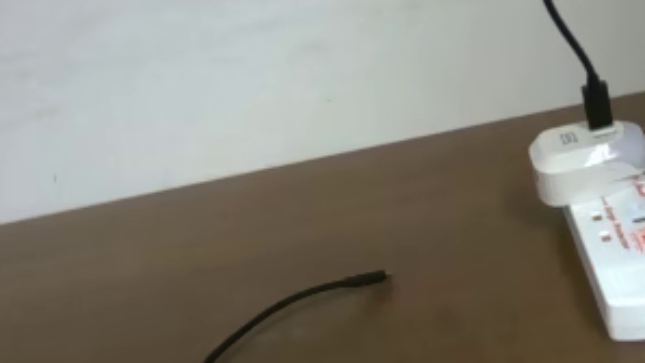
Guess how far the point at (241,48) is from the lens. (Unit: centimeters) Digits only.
60.4
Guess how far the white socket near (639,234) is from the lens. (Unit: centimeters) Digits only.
35.3
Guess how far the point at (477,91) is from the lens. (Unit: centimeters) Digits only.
59.6
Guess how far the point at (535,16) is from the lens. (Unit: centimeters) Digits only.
55.9
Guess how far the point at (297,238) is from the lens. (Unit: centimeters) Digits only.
51.9
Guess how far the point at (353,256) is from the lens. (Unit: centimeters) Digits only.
47.2
